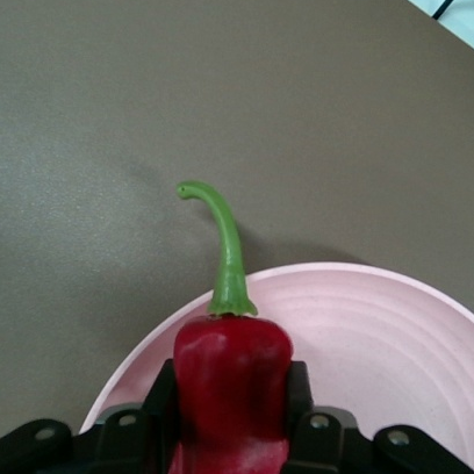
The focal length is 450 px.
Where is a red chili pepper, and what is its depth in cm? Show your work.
Location: (231, 356)
Opposite edges: (175, 344), (292, 349)
Size in the image = sqrt((292 - 175)**2 + (349 - 344)**2) = 117 px
Real size ~ 3.8 cm
Depth = focal length * real size / size in the image = 450 * 3.8 / 117 = 14.6 cm
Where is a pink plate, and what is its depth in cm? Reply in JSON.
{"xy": [394, 353], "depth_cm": 19.7}
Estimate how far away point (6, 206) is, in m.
0.190
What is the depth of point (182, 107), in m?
0.204
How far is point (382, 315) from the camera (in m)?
0.192
